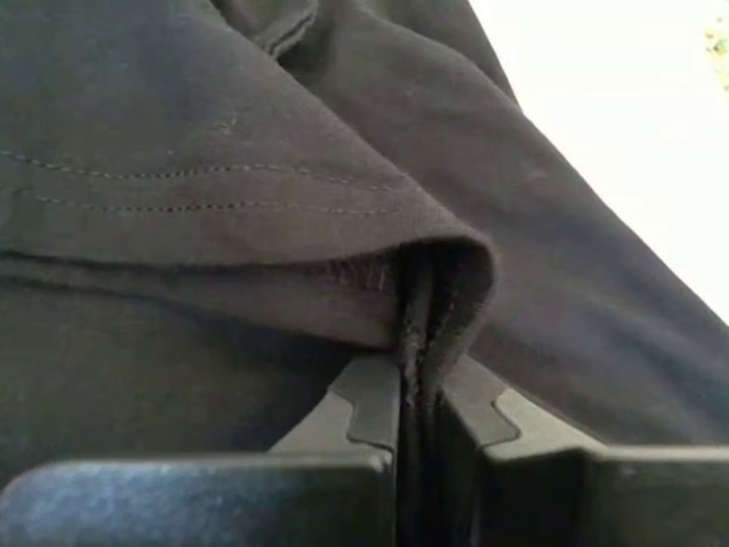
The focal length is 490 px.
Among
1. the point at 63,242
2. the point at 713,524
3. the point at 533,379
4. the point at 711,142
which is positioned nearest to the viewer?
the point at 713,524

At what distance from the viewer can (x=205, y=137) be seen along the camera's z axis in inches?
4.43

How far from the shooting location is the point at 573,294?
164mm

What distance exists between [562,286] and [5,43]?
17.1 cm

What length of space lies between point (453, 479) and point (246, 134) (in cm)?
8.4

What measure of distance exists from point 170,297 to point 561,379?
117 mm

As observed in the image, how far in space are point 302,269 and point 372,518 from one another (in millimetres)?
82

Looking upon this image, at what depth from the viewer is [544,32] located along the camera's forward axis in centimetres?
26.5

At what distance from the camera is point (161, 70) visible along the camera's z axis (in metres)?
0.12

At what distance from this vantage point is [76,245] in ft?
0.35

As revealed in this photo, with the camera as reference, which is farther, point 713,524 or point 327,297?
point 327,297

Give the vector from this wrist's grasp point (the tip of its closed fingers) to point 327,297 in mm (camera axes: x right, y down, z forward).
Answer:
(-16, -13, 5)

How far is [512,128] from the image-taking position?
0.17 metres

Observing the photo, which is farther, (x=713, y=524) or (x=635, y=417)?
(x=635, y=417)

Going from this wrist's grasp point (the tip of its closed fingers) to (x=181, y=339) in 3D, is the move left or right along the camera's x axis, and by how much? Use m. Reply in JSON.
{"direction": "left", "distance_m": 0.050}

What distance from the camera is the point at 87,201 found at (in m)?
0.11

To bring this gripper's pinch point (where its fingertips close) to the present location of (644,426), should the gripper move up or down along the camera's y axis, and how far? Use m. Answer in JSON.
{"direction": "down", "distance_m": 0.030}

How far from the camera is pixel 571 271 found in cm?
16.7

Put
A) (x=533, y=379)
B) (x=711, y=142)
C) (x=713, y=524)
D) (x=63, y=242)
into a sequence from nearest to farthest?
(x=713, y=524)
(x=63, y=242)
(x=533, y=379)
(x=711, y=142)

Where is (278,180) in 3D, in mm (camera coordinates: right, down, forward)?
(-19, -21, 109)

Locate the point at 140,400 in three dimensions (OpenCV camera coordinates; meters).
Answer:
(-0.050, 0.028, 0.107)

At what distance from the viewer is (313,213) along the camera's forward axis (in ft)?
0.35

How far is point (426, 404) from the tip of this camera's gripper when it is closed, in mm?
25

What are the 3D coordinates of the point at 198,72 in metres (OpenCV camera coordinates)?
(-0.040, -0.048, 0.117)

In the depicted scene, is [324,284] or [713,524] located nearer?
[713,524]

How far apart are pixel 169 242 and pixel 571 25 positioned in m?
0.27
